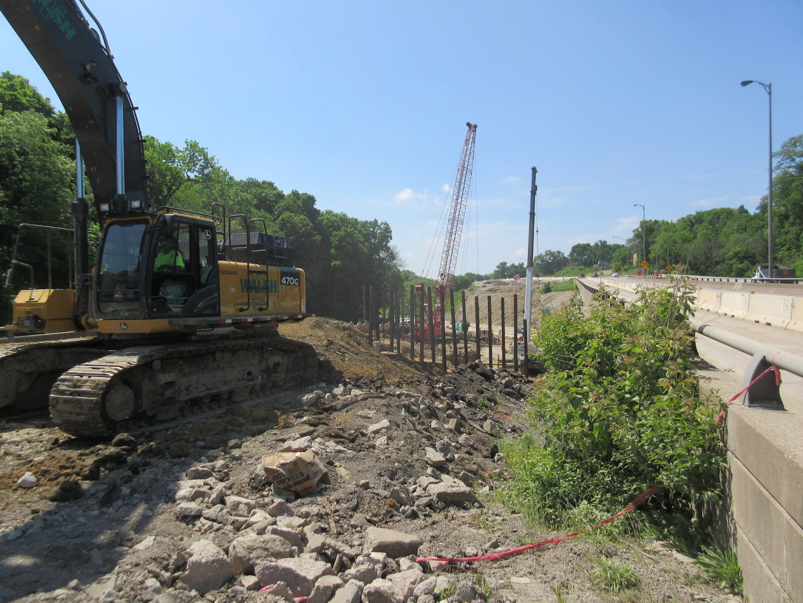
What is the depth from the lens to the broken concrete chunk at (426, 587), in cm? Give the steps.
Edge pixels: (413, 594), (436, 582)
Physical size parallel to the image plane ≈ 20.2 cm
Apparent size = √((436 − 413)² + (594 − 582)²) = 26 px
Focal length ≈ 490 px
Depth = focal length × physical size ÷ apparent size = 490 × 20.2 ÷ 26 = 380.7 cm
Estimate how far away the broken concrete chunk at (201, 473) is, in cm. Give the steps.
Edge pixels: (186, 473), (212, 472)
Physical size parallel to the image plane ≈ 28.8 cm
Apparent size = √((212 − 186)² + (473 − 472)²) = 26 px
Depth = focal length × physical size ÷ apparent size = 490 × 28.8 ÷ 26 = 542.8 cm
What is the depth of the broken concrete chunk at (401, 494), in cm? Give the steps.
Edge pixels: (389, 496), (413, 496)
Physical size parallel to the image plane ≈ 26.9 cm
Apparent size = 413 − 389 = 24 px
Depth = focal length × physical size ÷ apparent size = 490 × 26.9 ÷ 24 = 549.2 cm
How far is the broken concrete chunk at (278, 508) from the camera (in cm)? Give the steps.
Edge pixels: (265, 509), (292, 509)
Physical size parallel to the image plane ≈ 25.9 cm
Apparent size = 292 − 265 = 27 px
Depth = focal length × physical size ÷ apparent size = 490 × 25.9 ÷ 27 = 470.0 cm
